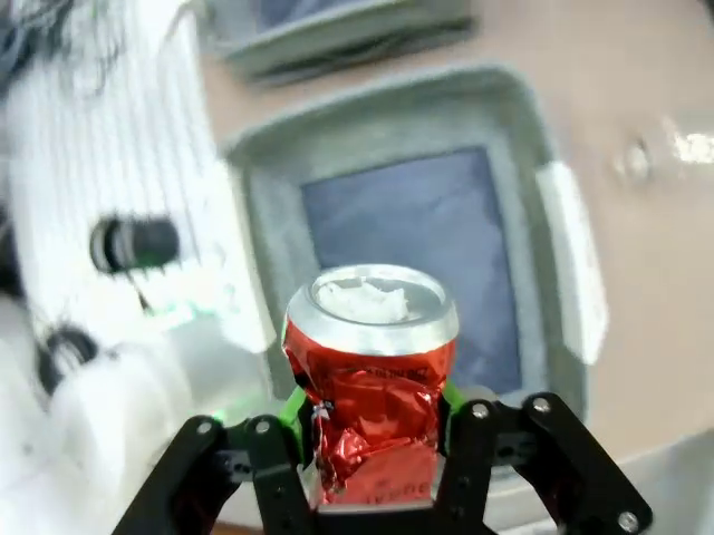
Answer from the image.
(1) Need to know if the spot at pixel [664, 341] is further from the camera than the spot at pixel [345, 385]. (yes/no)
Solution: yes
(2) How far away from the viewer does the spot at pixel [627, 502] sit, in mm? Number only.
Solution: 64
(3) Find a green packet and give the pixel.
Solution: no green packet visible
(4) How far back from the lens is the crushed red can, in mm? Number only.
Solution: 116
